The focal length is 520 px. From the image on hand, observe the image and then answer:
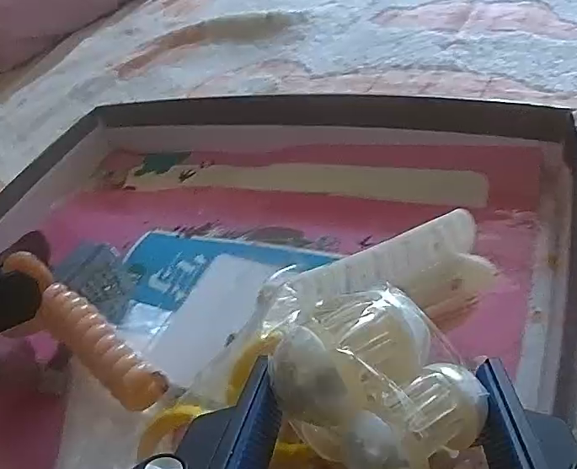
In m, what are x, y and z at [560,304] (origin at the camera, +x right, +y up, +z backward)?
(0.090, -0.024, -0.154)

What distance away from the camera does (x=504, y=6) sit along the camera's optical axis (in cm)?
38.8

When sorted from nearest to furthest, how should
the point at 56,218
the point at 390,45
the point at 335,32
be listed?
the point at 56,218, the point at 390,45, the point at 335,32

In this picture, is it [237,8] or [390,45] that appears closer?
[390,45]

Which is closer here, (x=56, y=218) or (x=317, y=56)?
(x=56, y=218)

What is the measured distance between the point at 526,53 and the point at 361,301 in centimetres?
29.7

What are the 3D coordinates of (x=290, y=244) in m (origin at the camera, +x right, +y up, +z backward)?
(0.001, -0.004, -0.229)

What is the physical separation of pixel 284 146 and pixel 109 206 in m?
0.11

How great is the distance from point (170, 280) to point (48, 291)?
0.225ft

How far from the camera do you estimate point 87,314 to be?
0.17 meters

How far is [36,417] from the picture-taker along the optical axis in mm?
189

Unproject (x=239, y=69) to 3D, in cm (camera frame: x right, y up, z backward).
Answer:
(-4.4, 13.6, -41.6)

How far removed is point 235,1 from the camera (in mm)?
582

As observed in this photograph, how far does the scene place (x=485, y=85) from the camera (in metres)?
0.30

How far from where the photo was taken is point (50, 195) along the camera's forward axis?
1.014 ft

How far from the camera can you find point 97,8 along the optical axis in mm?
715

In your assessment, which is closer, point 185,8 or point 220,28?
point 220,28

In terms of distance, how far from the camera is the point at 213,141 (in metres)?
0.31

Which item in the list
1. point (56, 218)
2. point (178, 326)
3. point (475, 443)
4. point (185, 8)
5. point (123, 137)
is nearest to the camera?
point (475, 443)

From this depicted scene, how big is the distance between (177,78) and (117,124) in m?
0.12

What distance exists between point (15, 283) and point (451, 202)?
18.3 centimetres

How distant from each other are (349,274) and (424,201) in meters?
0.09

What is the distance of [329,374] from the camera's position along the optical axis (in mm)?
99
